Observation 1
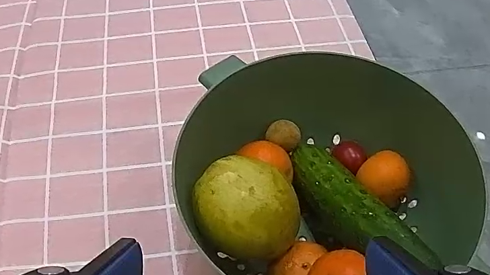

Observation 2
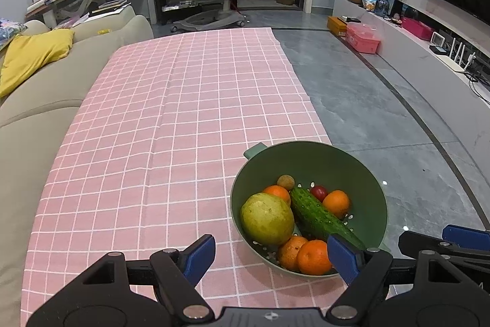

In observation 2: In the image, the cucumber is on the right.
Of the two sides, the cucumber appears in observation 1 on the right.
